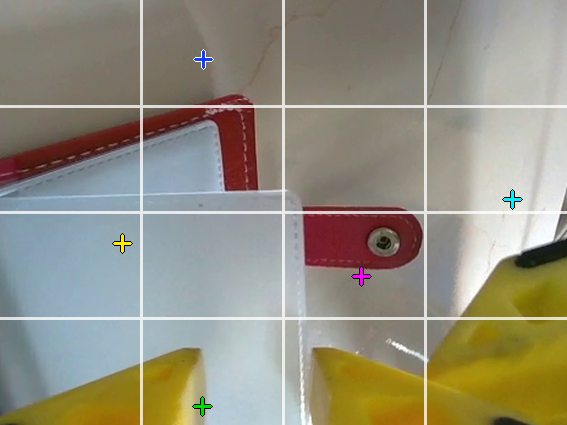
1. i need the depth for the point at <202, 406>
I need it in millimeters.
~91 mm
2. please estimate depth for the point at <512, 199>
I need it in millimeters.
~351 mm
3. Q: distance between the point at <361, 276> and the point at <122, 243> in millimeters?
~139 mm
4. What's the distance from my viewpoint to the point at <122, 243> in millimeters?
~86 mm
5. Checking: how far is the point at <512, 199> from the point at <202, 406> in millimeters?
~317 mm
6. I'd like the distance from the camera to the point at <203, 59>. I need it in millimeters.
~112 mm
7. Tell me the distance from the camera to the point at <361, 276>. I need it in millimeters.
~208 mm
